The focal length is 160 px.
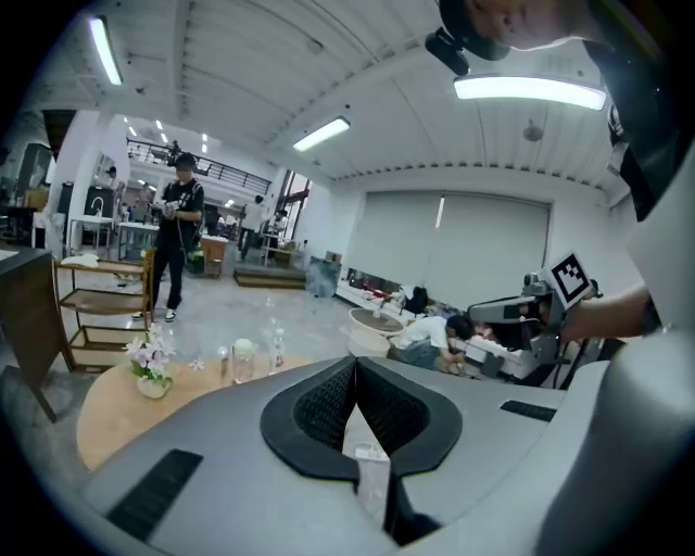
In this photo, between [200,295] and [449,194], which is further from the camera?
[449,194]

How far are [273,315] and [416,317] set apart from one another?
2.154 m

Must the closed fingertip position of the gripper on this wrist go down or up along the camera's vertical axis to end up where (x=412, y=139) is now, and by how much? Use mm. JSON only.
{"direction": "up", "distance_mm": 2009}

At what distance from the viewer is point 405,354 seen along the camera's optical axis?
1.505m

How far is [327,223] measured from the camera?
4.069m

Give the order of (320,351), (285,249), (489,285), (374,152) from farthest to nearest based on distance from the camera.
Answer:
(285,249) → (374,152) → (489,285) → (320,351)

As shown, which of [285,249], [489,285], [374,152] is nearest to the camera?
[489,285]

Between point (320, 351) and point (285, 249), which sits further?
point (285, 249)

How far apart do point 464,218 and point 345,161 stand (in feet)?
8.060

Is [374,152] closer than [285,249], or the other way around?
[374,152]

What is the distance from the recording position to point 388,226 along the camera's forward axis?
10.533ft

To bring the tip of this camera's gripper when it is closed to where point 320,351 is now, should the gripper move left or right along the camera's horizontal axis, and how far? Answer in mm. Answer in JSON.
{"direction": "left", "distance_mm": 340}

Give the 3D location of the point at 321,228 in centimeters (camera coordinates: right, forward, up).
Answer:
(-80.7, 417.5, 127.9)

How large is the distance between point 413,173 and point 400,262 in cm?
167.1

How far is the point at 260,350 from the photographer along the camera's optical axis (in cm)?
132.0

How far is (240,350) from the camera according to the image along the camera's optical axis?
0.482 meters

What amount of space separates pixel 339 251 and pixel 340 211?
100.7 cm

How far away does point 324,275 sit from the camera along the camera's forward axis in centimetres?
339.7

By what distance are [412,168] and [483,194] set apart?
4.351ft

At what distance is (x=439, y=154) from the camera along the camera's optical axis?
1.978 meters

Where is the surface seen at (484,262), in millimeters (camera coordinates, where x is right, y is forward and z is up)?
(2041, 2147, 233)

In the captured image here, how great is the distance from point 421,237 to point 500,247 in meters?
1.306

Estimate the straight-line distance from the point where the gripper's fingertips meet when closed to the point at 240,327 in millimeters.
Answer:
1940

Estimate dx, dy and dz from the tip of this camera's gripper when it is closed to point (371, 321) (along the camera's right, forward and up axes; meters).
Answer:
(0.188, 1.539, -0.406)

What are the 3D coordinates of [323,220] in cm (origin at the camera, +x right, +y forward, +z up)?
(-78.5, 418.1, 149.0)

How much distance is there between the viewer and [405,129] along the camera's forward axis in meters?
1.700

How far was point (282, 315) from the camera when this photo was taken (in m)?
2.149
